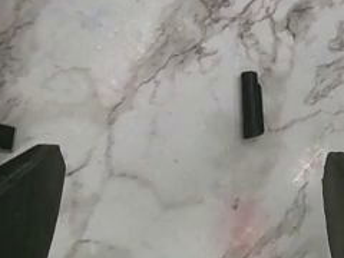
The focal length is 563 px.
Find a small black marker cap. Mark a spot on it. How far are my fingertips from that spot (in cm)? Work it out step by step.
Where the fingertips would meet: at (185, 166), depth ≈ 14.9 cm
Small black marker cap: at (251, 105), depth ≈ 34.6 cm
Ahead = object depth - fingertip depth = 34.6 - 14.9 = 19.7 cm
Right of the fingertips ≈ 3.2 cm
Down from the fingertips ≈ -1.3 cm
Total distance = √(ahead² + right² + down²) = √(19.7² + 3.2² + (-1.3)²) = 20.0 cm
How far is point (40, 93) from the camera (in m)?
0.325
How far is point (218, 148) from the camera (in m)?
0.343
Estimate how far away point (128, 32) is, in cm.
34.5
